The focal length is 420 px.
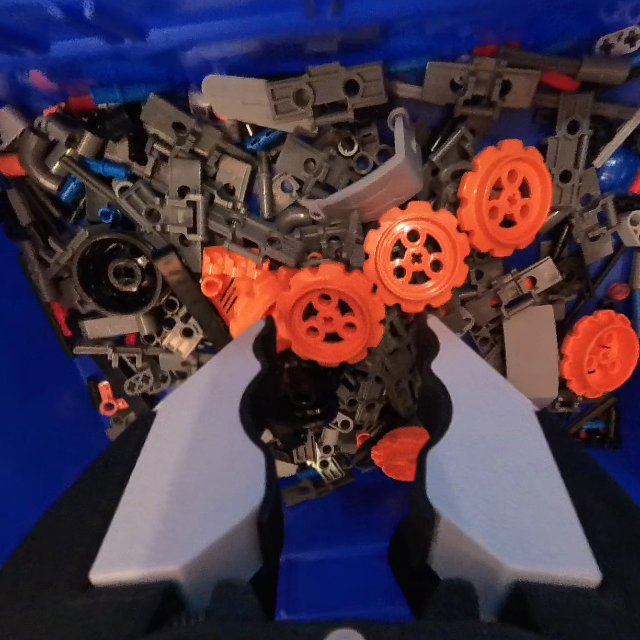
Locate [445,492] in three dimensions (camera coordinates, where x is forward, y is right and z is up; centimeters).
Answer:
(7.0, 2.2, -3.1)

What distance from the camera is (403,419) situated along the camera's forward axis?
0.642 ft

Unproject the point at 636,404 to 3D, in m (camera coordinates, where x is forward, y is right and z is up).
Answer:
(0.191, 0.154, -0.042)

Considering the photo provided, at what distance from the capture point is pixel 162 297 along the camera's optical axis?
169 millimetres

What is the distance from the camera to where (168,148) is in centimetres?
15.7

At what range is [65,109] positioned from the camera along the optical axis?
6.12 inches

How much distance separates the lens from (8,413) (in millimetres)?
164

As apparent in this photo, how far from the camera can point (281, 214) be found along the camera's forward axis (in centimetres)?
17.0

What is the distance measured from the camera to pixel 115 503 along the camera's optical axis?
72 millimetres

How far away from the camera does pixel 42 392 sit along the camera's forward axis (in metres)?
0.181

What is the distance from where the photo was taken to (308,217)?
0.167m

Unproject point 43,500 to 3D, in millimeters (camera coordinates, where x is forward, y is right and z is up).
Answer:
(171, -111, -74)
